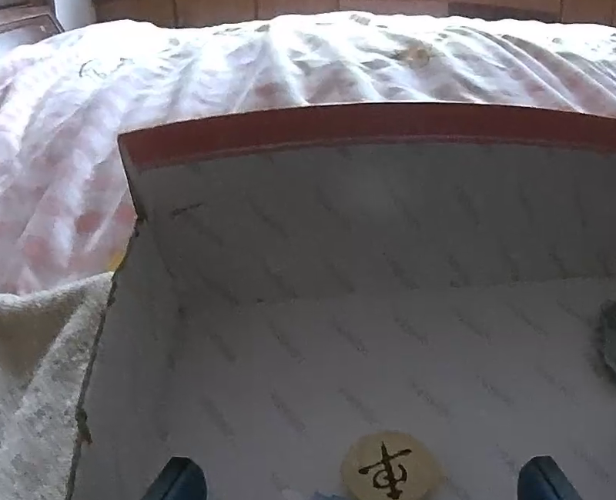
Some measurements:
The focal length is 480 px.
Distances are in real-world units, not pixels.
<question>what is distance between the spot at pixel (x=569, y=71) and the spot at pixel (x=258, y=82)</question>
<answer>30.4 cm</answer>
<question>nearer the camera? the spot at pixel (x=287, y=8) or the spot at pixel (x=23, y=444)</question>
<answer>the spot at pixel (x=23, y=444)</answer>
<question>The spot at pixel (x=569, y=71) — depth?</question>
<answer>40.7 cm</answer>
